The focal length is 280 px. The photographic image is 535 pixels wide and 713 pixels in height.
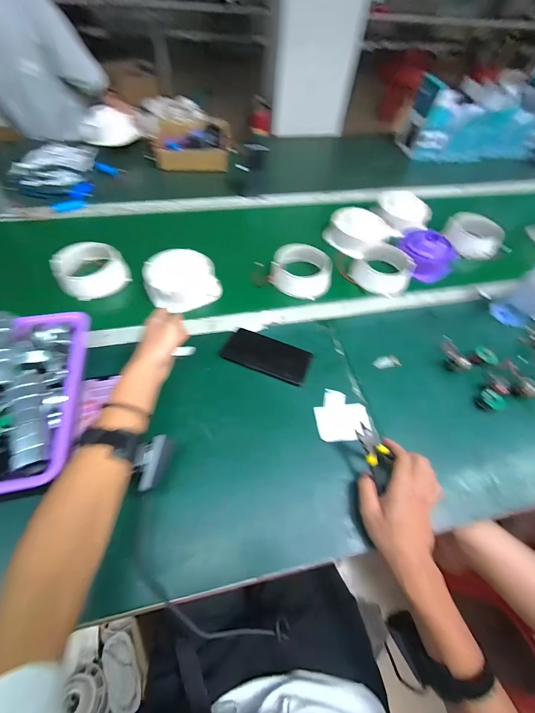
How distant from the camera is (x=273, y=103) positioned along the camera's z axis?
196.3cm

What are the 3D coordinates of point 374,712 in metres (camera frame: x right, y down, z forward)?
(0.144, 0.479, 0.378)

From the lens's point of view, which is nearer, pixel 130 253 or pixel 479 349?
pixel 479 349

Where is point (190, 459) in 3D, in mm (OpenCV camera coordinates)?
(-115, 154, 421)

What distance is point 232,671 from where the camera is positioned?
392mm

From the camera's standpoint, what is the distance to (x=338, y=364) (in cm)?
52.8

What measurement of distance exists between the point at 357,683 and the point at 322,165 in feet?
7.68

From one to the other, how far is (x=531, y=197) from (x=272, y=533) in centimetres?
140.6

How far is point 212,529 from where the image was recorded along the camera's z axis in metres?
0.40

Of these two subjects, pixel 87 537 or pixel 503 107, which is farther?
pixel 503 107

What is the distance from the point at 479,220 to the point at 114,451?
95.4 cm

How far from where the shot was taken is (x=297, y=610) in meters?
0.45

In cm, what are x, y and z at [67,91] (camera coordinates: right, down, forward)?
(-69.6, -92.2, 97.6)

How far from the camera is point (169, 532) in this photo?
0.38 metres

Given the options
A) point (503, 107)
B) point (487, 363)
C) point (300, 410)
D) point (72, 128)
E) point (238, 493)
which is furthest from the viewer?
point (72, 128)

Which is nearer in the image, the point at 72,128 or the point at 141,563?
the point at 141,563

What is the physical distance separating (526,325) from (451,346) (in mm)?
221

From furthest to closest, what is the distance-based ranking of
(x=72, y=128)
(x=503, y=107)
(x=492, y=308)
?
(x=72, y=128) → (x=503, y=107) → (x=492, y=308)

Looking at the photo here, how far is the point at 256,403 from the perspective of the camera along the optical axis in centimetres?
47.6

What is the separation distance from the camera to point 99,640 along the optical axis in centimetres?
64.8

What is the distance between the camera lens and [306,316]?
585mm

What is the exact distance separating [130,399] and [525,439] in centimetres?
61.3

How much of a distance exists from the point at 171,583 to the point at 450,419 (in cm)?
49.7
